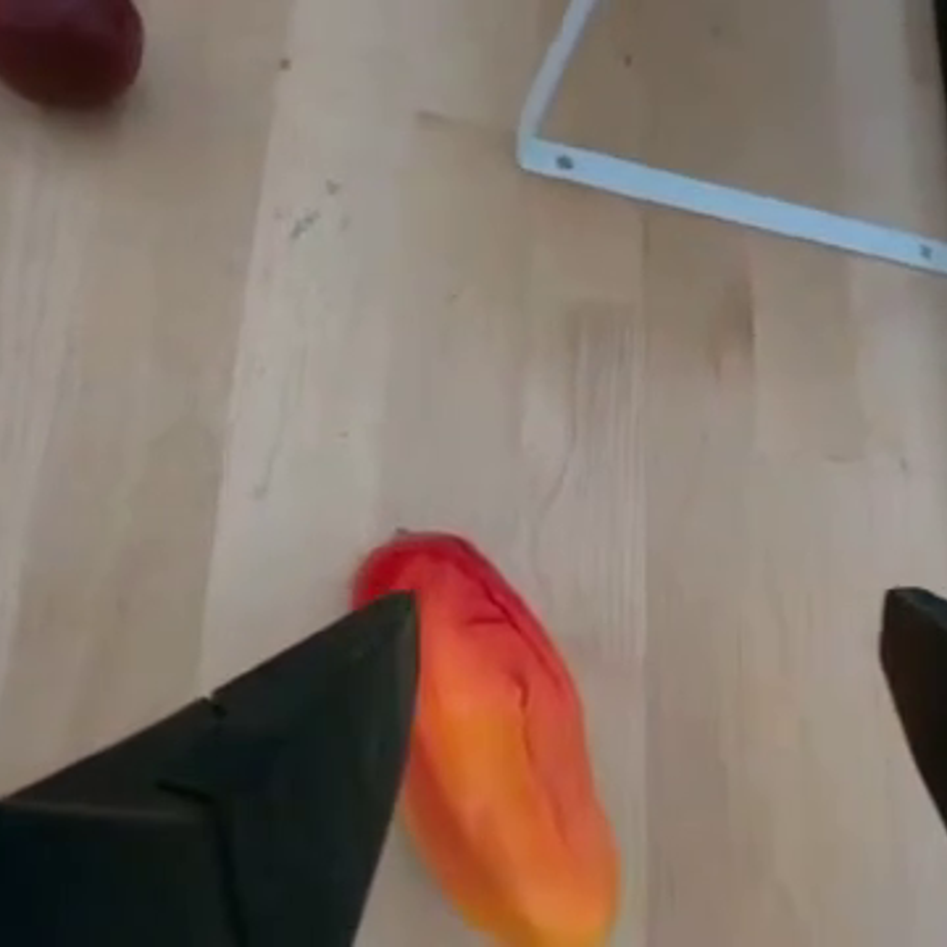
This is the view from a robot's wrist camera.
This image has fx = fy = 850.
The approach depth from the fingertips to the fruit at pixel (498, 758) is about 7.6 cm.
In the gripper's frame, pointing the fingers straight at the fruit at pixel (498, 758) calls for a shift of 2.8 cm left and 8.2 cm down.
